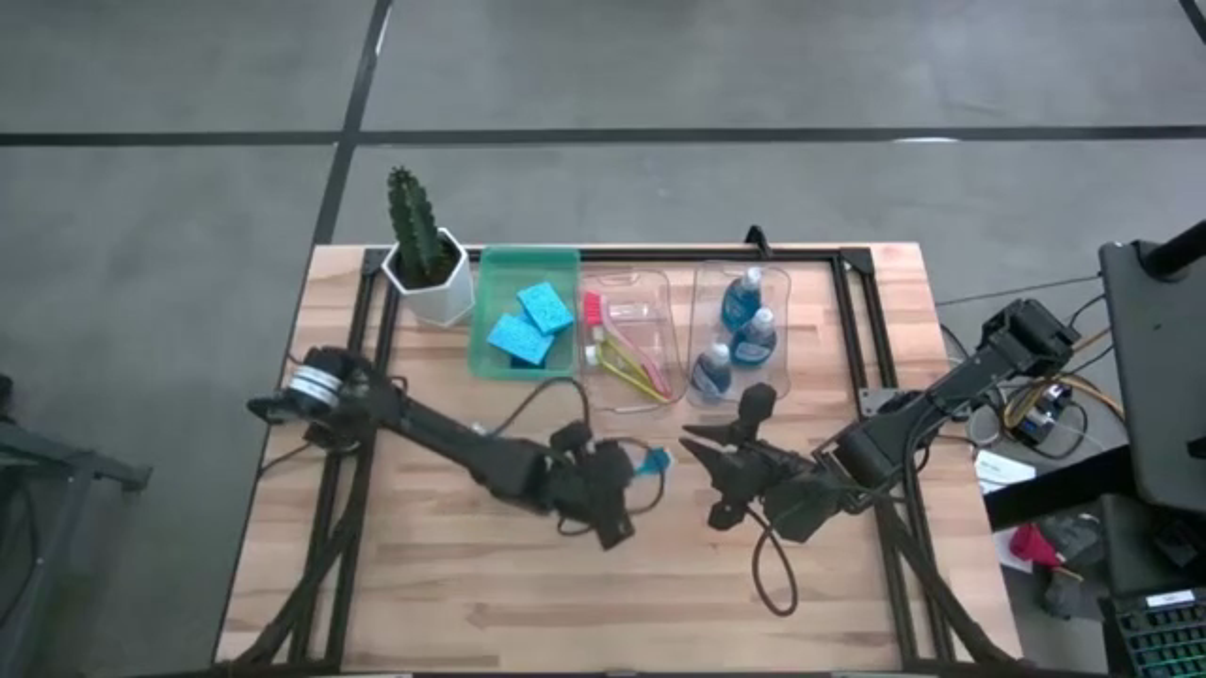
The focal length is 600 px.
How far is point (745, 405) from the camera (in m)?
0.717
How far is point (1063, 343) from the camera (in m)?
0.669
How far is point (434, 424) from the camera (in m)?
0.692
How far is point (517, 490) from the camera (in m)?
0.722
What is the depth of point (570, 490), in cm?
73.0
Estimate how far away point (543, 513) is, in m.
0.733
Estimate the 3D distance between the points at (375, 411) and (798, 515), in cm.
46.3
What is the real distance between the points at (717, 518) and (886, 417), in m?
0.236
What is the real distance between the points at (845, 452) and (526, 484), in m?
0.372
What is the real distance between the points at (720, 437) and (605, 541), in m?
0.230
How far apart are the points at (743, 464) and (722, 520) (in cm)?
11.1
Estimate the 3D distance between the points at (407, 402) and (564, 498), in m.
0.222
